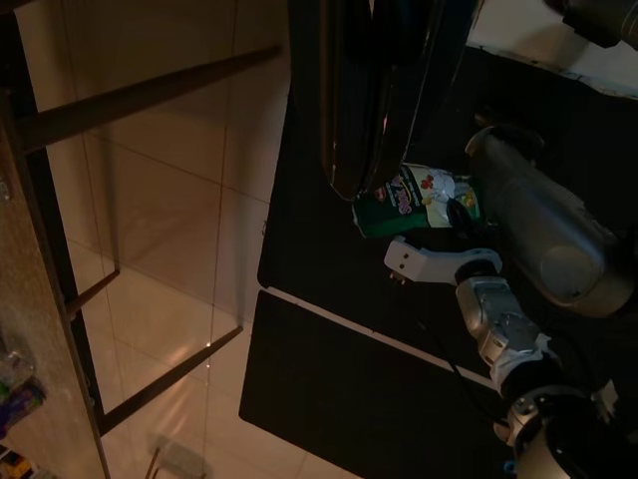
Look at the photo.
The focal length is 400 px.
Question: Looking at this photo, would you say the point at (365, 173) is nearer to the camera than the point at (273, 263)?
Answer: yes

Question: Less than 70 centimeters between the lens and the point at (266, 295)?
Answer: no

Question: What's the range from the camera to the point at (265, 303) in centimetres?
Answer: 136.7 centimeters

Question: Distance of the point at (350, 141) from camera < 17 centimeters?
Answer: yes

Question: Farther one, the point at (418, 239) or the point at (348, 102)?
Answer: the point at (418, 239)

